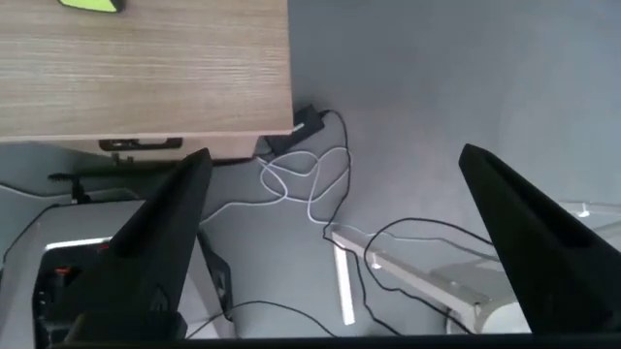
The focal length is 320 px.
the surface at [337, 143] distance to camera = 46.3 inches
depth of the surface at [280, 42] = 15.4 inches
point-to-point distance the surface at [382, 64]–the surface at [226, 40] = 38.8 inches
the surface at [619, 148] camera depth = 60.1 inches
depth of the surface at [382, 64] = 48.8 inches
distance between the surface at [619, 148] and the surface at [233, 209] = 72.4 inches
